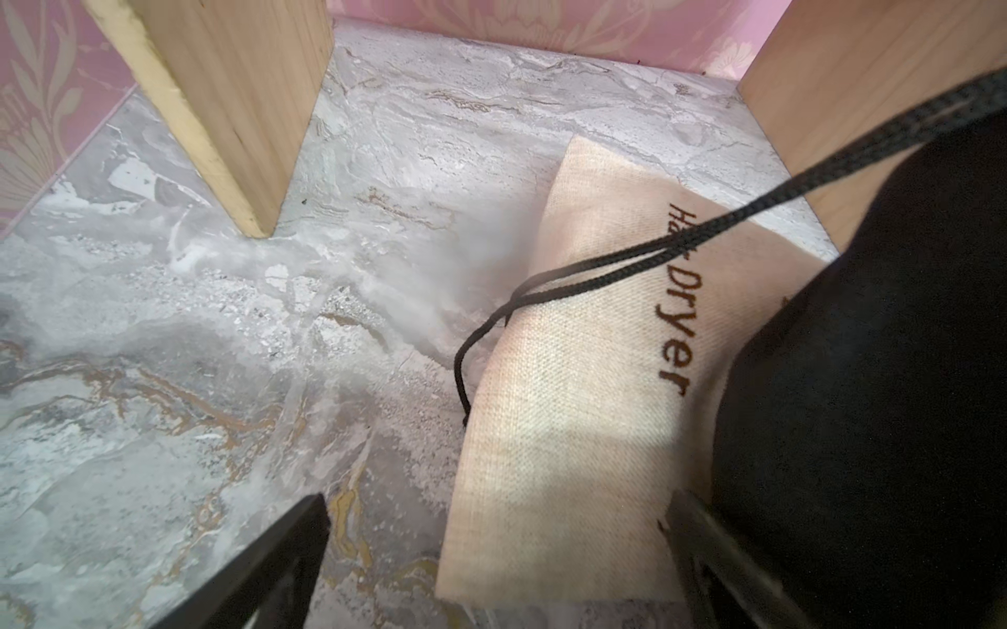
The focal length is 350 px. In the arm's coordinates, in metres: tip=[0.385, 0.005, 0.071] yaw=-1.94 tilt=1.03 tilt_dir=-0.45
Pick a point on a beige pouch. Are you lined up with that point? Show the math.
Beige pouch: pixel (589, 435)
Where the gripper would land if lowered vertically: (500, 508)
Error right in the picture: about 0.026 m
Error up in the picture: about 0.018 m
Picture right, in the arm's axes = (cos(yaw), sin(yaw)) = (cos(-1.94), sin(-1.94)) = (-0.361, -0.933)
Picture up, in the arm's axes = (-sin(yaw), cos(yaw)) = (0.933, -0.361)
Move = error right * picture right + error up * picture up = 0.026 * (-0.361, -0.933) + 0.018 * (0.933, -0.361) = (0.007, -0.031) m
Target = tip + move = (0.385, 0.005) + (0.007, -0.031) = (0.392, -0.026) m
Length of the move = sqrt(0.007^2 + (-0.031)^2) = 0.032 m
Lined up (within 0.02 m)? 0.032 >= 0.02, so no
